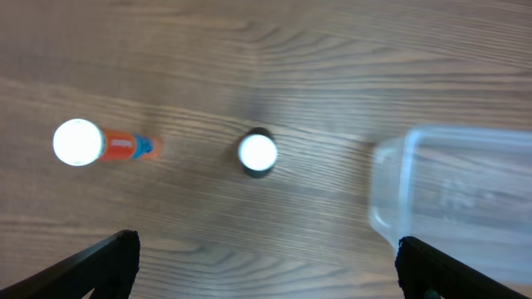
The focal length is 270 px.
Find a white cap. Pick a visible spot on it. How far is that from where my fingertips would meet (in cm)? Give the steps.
Where the fingertips would meet: at (264, 245), depth ≈ 9.5 cm
White cap: at (78, 137), depth ≈ 19.3 cm
Ahead = object depth - fingertip depth = 19.3 - 9.5 = 9.8 cm
Right of the fingertips ≈ -13.5 cm
Down from the fingertips ≈ -4.3 cm
Distance = sqrt(ahead^2 + right^2 + down^2) = sqrt(9.8^2 + (-13.5)^2 + (-4.3)^2) = 17.2 cm
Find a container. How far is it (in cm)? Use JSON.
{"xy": [451, 196], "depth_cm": 33.3}
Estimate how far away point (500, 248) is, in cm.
33.2
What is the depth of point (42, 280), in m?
0.060
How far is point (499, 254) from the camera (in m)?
0.332
